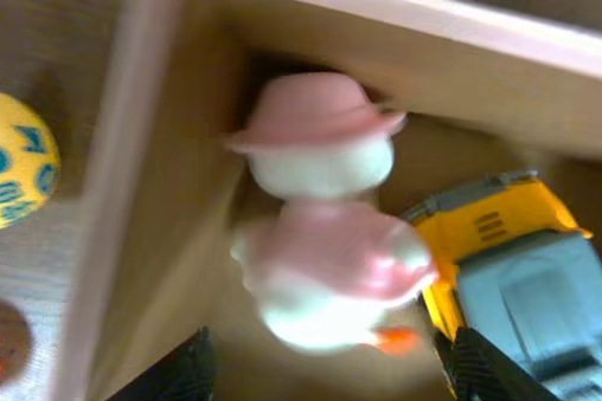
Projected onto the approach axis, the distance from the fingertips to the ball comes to 0.08 m.
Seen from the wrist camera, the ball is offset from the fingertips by 0.13 m to the left.
